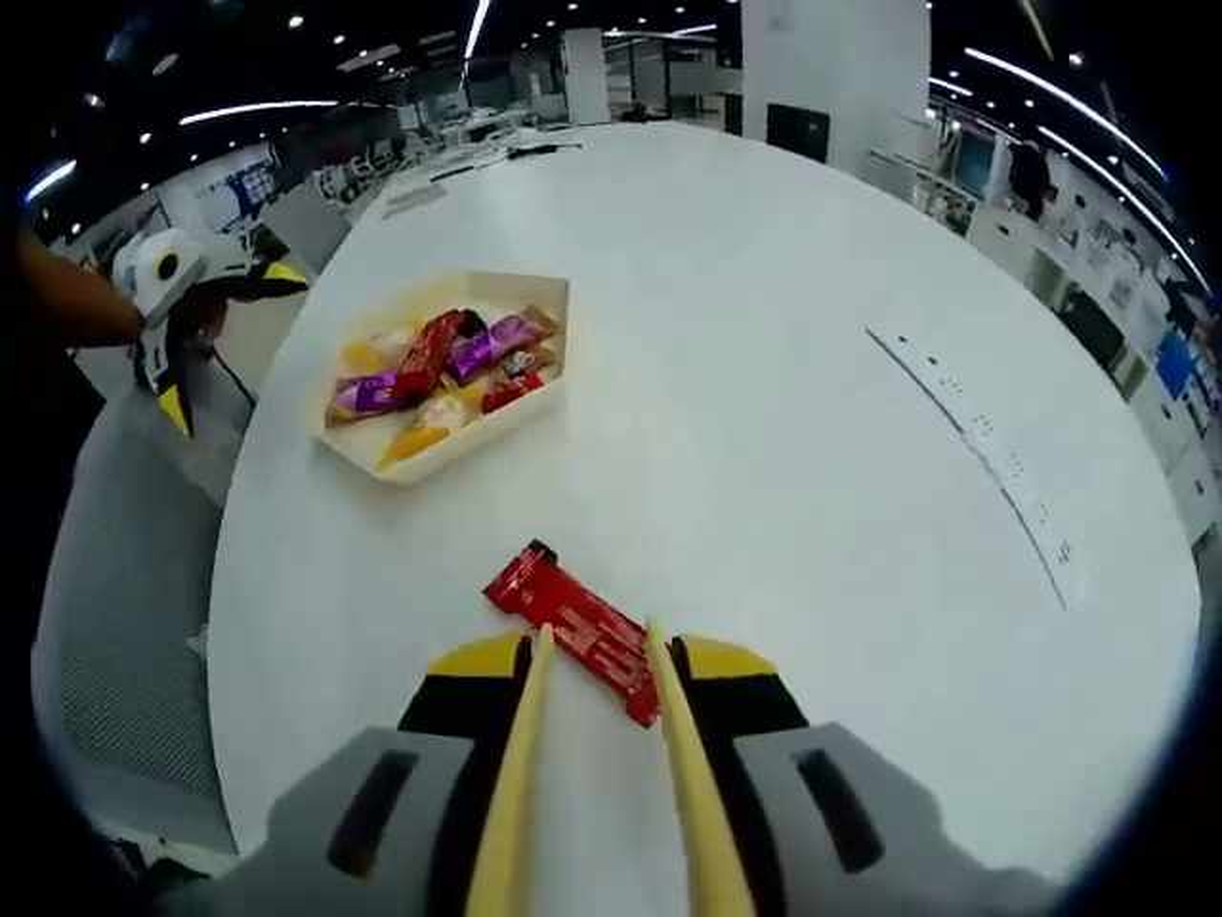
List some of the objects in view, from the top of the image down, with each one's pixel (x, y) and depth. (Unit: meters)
- purple wrapped candy: [506, 335], 0.263 m
- yellow wrapped candy: [384, 352], 0.269 m
- red candy bar: [424, 360], 0.246 m
- red candy bar: [531, 381], 0.244 m
- purple wrapped candy: [356, 398], 0.243 m
- yellow wrapped candy: [442, 415], 0.220 m
- red candy bar: [610, 644], 0.155 m

